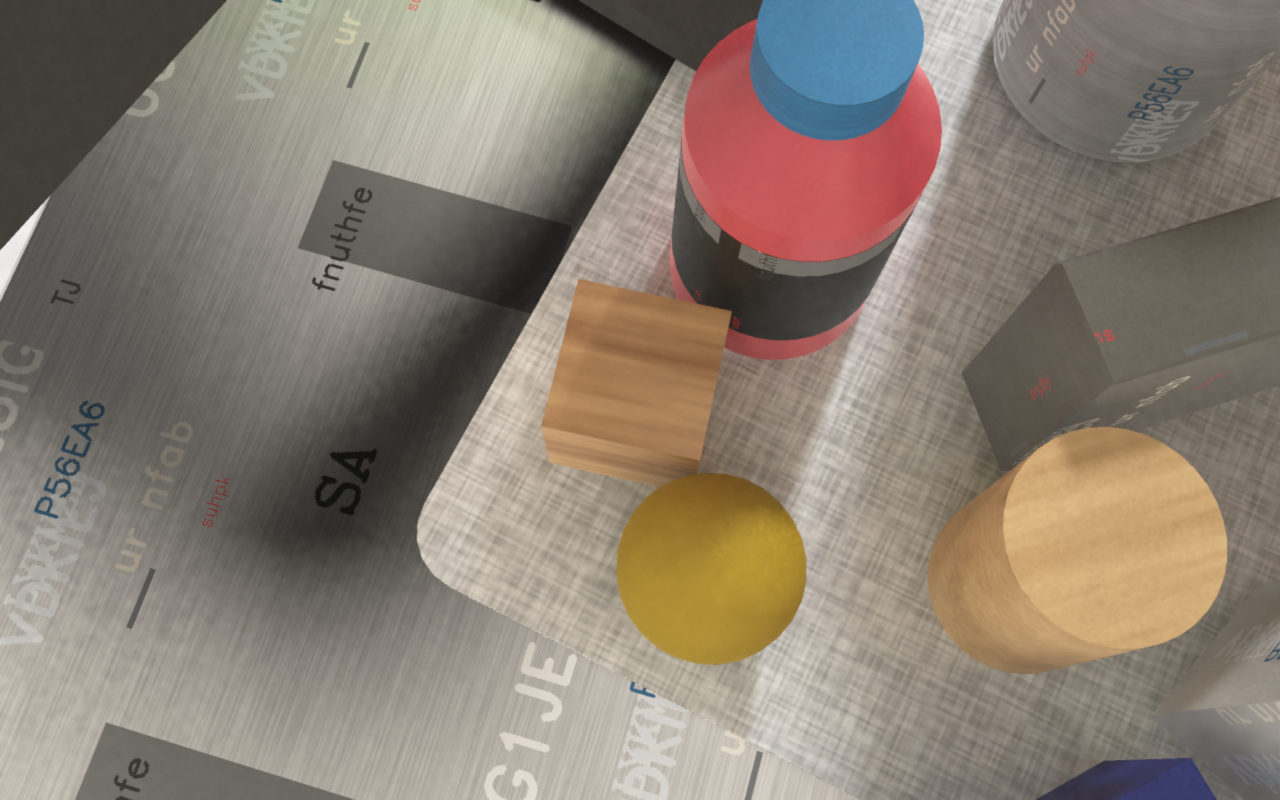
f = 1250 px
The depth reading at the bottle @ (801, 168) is 9 in.
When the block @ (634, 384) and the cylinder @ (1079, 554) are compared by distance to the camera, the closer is the cylinder.
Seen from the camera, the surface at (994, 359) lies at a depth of 12 in.
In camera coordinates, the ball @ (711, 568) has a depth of 10 in.
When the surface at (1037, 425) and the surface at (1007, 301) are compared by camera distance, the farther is the surface at (1007, 301).
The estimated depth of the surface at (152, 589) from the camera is 12 in.
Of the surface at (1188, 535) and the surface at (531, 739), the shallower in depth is the surface at (1188, 535).
